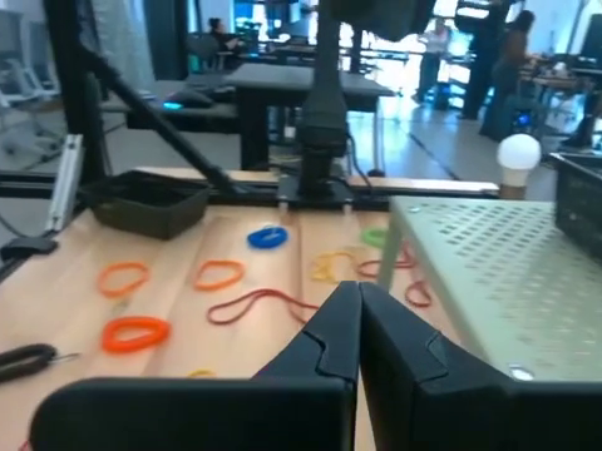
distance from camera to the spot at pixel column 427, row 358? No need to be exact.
About 0.06m.
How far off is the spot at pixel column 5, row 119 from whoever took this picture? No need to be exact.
About 3.47m.
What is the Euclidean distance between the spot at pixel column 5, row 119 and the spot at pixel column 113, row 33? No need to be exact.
They're about 1.25m apart.
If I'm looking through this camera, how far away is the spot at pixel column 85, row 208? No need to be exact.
Around 0.65m.
